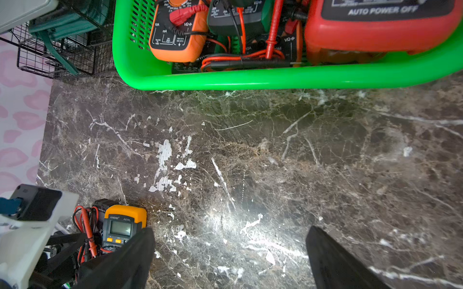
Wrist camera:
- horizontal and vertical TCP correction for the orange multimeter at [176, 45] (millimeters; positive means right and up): [-69, 101]
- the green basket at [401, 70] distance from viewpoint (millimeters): 112
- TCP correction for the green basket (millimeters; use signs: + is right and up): [117, 81]
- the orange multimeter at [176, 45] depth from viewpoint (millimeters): 202
